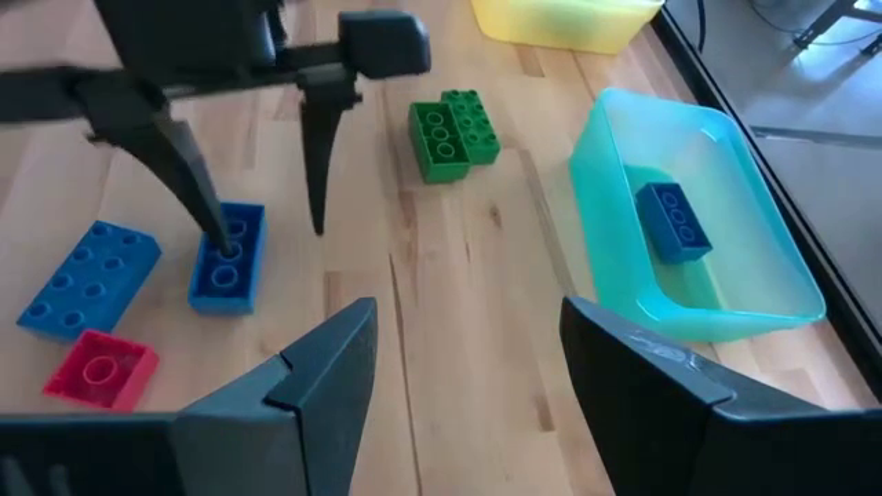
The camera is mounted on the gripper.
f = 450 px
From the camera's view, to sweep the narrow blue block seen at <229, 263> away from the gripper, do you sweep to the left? Yes.
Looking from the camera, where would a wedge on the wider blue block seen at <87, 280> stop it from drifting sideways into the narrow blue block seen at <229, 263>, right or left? Right.
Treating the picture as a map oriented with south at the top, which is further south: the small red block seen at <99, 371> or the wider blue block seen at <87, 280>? The wider blue block.
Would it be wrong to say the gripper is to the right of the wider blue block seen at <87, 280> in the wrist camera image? No.
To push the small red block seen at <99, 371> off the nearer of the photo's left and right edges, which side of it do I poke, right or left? Right.
